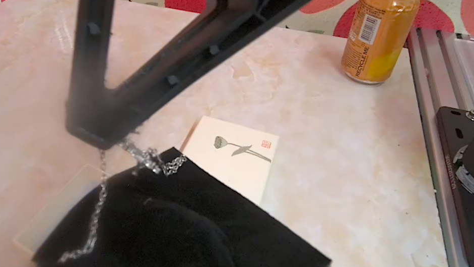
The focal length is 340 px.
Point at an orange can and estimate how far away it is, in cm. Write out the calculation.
Pixel: (386, 12)
Endpoints: (353, 18), (405, 39)
Size in pixels = √((405 − 353)² + (39 − 18)²) = 56 px
Physical size ≈ 6.4 cm
Distance from the camera = focal length × physical size / size in pixels = 340 × 6.4 / 56 = 38.9 cm
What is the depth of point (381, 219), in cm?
31.1
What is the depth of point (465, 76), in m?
0.47
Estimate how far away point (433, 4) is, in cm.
54.0
